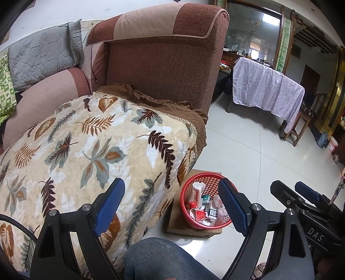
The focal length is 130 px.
farthest of pixel (x=112, y=201) and the leaf-print blanket at (x=86, y=150): the leaf-print blanket at (x=86, y=150)
depth of pixel (x=203, y=182): 19 in
distance camera to pixel (x=232, y=158): 38 in
pixel (x=80, y=160) range from camera: 12 in
the leaf-print blanket at (x=86, y=150) to pixel (x=112, y=201) dist: 13 in
pixel (x=226, y=171) depth value: 34 in
pixel (x=80, y=160)–pixel (x=203, y=182) distance: 17 in
pixel (x=209, y=96) depth from viewpoint: 24 in
